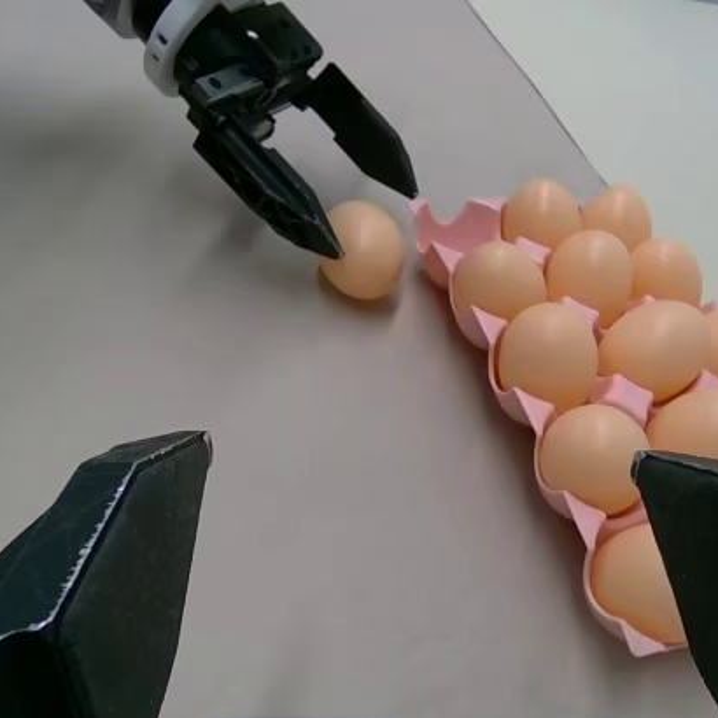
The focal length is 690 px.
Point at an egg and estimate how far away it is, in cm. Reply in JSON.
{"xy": [363, 247], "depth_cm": 30.0}
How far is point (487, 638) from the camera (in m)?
0.228
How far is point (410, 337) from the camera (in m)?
0.315
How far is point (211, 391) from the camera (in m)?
0.266
